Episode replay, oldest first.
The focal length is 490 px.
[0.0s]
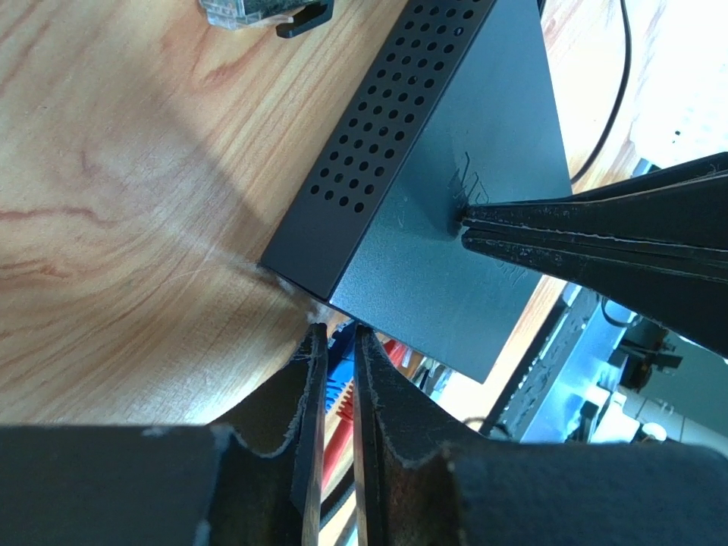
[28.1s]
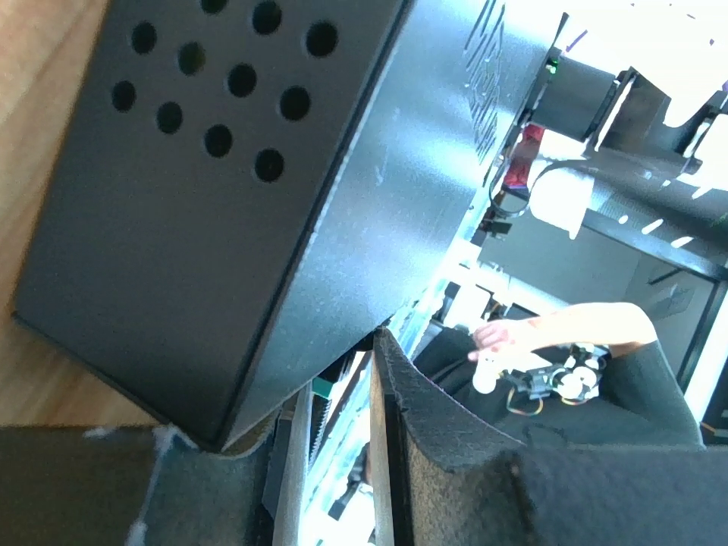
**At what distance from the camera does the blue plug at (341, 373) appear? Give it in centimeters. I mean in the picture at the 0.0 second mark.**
Measured from the camera, the blue plug at (341, 373) is 14.9 centimetres away.

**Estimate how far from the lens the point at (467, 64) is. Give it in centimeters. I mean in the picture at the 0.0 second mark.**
The point at (467, 64) lies at roughly 12.2 centimetres from the camera.

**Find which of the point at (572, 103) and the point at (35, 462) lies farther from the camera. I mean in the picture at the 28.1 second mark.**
Comparing the point at (572, 103) with the point at (35, 462), the object at greater depth is the point at (572, 103).

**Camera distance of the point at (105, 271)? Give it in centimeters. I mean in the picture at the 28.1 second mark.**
The depth of the point at (105, 271) is 4.5 centimetres.

